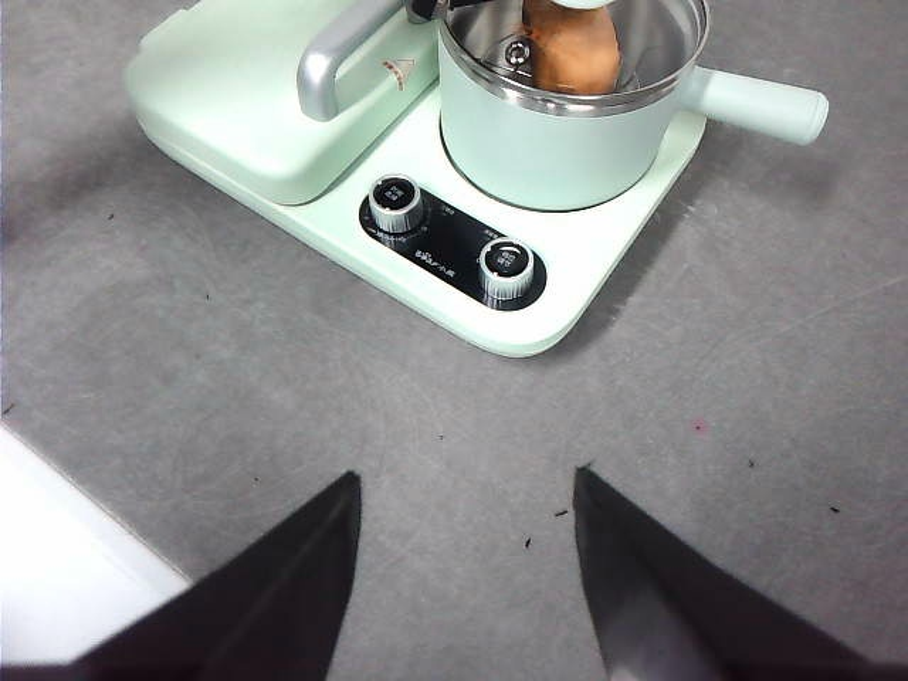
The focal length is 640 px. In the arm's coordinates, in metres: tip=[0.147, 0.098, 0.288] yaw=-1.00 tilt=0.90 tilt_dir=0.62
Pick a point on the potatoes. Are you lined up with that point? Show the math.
Potatoes: pixel (572, 47)
Going straight down, the gripper lands at: (491, 636)
Error right in the image: about 0.052 m
Error up in the image: about 0.294 m
Image right, in the arm's axes = (cos(yaw), sin(yaw)) = (cos(-1.00), sin(-1.00)) = (0.540, -0.841)
Image up, in the arm's axes = (-sin(yaw), cos(yaw)) = (0.841, 0.540)
Move = error right * image right + error up * image up = 0.052 * (0.540, -0.841) + 0.294 * (0.841, 0.540) = (0.275, 0.115) m
Goal = tip + move = (0.147, 0.098) + (0.275, 0.115) = (0.422, 0.213) m
Length of the move = sqrt(0.275^2 + 0.115^2) = 0.298 m
Lined up (within 0.02 m)? 0.298 >= 0.02, so no
